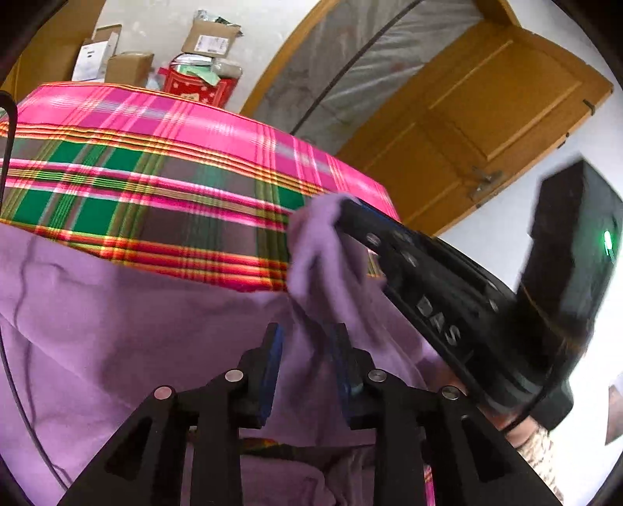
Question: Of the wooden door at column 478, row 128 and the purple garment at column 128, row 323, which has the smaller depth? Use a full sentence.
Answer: Comparing the wooden door at column 478, row 128 with the purple garment at column 128, row 323, the nearer to the camera is the purple garment.

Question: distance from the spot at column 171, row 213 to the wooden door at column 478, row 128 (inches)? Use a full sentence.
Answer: The distance of the spot at column 171, row 213 from the wooden door at column 478, row 128 is about 47.5 in.

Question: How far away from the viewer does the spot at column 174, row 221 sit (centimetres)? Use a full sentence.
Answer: The camera sees the spot at column 174, row 221 at a depth of 19.4 cm.

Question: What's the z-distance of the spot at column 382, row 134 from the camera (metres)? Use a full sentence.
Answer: From where the picture was taken, the spot at column 382, row 134 is about 1.319 m away.

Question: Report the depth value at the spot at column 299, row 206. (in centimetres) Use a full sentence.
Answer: Measured from the camera, the spot at column 299, row 206 is 31.2 cm away.

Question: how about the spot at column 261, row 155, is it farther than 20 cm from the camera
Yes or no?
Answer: Yes.

